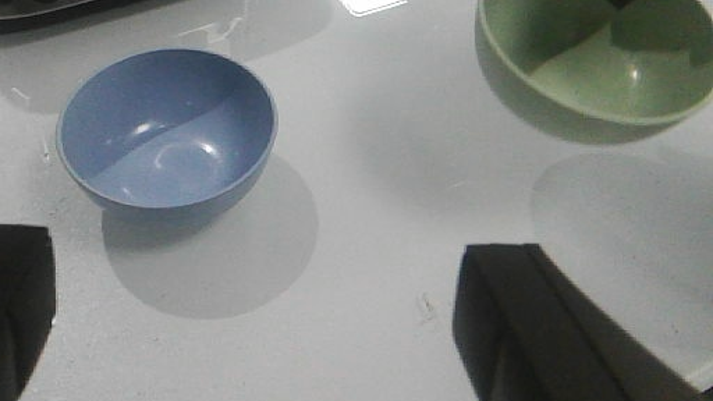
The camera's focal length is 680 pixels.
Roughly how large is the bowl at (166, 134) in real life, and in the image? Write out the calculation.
Physical size ~ 13.2 cm
Edges: (57, 135), (275, 135)
Size in pixels = 275 - 57 = 218 px
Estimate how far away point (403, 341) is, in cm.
38.4
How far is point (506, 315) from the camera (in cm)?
9.1
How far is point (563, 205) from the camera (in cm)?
44.6
